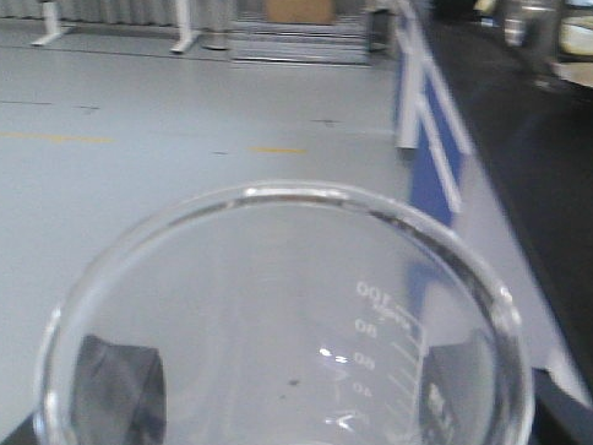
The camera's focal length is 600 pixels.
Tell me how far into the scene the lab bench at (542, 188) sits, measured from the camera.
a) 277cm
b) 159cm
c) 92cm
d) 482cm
c

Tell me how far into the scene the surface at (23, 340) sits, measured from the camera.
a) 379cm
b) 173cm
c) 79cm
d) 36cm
b

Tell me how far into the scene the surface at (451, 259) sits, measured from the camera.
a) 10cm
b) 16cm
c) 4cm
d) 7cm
a

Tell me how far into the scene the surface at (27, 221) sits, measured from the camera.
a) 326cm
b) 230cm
b

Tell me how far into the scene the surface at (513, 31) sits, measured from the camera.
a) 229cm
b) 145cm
b

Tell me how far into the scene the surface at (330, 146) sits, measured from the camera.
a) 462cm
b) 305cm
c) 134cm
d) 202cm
b

